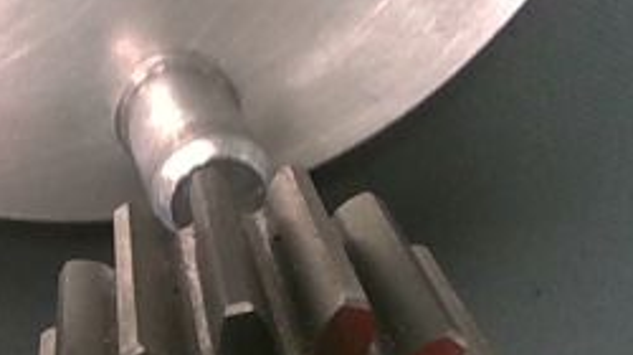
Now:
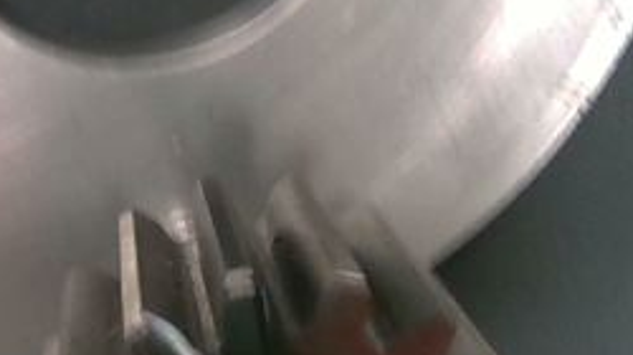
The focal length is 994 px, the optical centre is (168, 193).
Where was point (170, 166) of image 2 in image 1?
[147, 2]
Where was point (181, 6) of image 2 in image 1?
out of view
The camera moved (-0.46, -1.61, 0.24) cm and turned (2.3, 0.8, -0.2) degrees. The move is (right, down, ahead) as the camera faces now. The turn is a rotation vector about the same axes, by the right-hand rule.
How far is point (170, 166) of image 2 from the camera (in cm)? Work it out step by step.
In image 1: (147, 2)
Lens distortion: small
Without the rotation = (147, 2) rotated by (-2.3, -0.8, 0.2) degrees = (134, 43)
Shift in y = 43 - 166 = -123 px
Pixels from centre = 43 - 193 = -150 px
Depth = (focal length · move down - pixels from centre · move ahead) / shift = (994 · (-1.61) - (-150) · 0.24) / (-123) = (-1600.34 - (-36)) / (-123) = -1564.34 / (-123) = 12.7 cm
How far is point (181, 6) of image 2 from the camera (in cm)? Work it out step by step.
In image 1: out of view, so can't triangulate
Depth ≈ 12.3 cm
